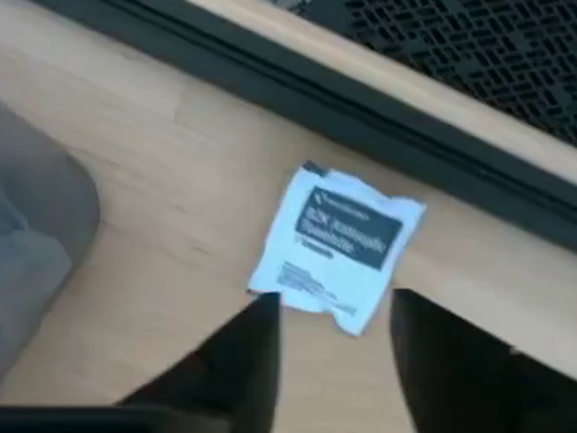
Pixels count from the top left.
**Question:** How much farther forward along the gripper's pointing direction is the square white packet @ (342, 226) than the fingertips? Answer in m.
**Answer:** Approximately 0.069 metres.

